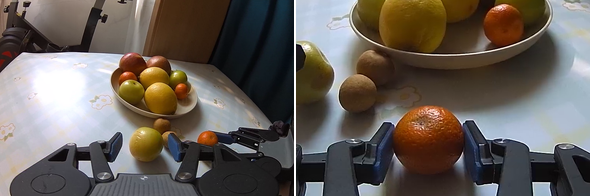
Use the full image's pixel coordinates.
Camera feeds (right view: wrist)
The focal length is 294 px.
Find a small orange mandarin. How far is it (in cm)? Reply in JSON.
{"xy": [428, 139], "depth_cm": 12.3}
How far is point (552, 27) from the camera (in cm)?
28.0
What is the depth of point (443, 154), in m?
0.123
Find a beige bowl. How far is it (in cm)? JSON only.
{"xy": [521, 48], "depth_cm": 21.3}
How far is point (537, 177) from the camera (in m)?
0.086
